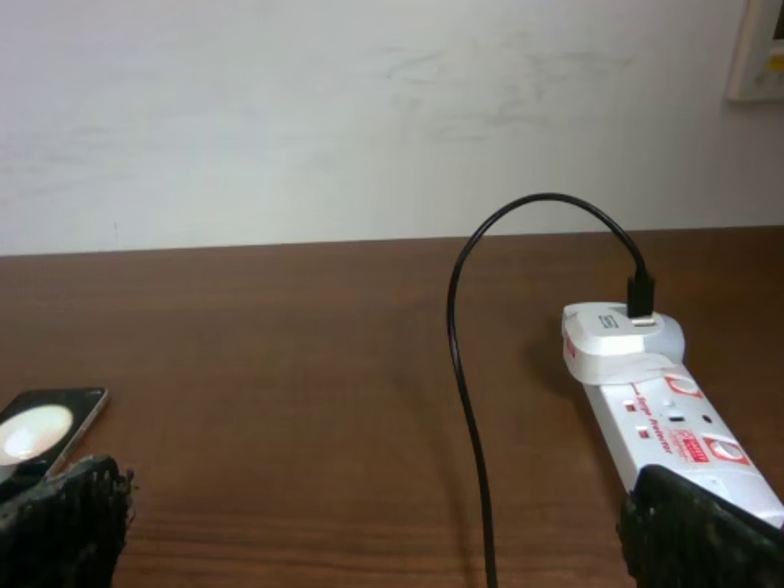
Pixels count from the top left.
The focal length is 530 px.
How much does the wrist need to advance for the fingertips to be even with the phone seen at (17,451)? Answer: 19.9cm
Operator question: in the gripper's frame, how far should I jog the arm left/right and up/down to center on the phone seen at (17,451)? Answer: 24.2cm to the left, then 16.9cm down
